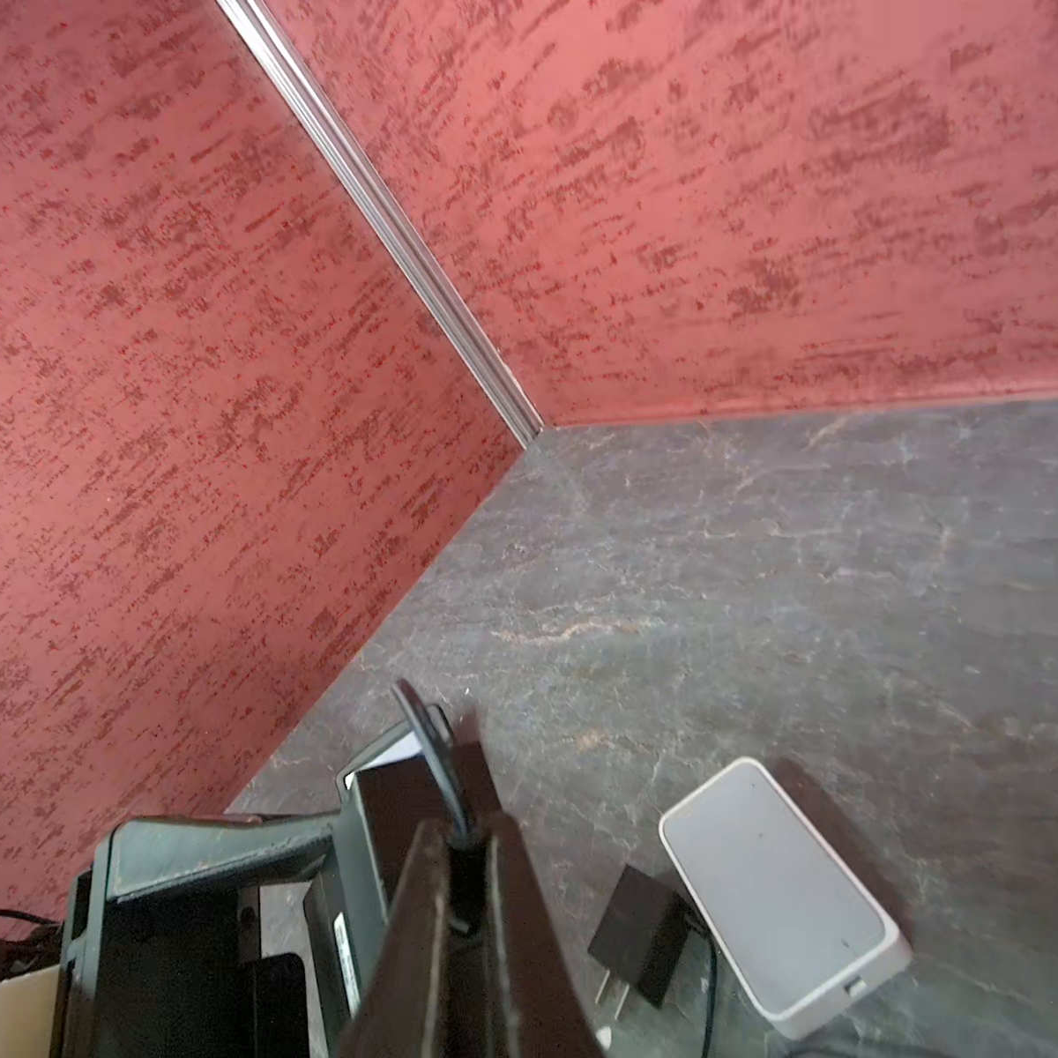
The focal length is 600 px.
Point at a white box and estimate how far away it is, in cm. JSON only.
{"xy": [778, 884], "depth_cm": 29.0}
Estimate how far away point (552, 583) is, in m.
0.614
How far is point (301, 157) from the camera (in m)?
0.757
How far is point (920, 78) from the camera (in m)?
0.355
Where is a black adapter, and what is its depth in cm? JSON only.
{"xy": [637, 935], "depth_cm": 31.0}
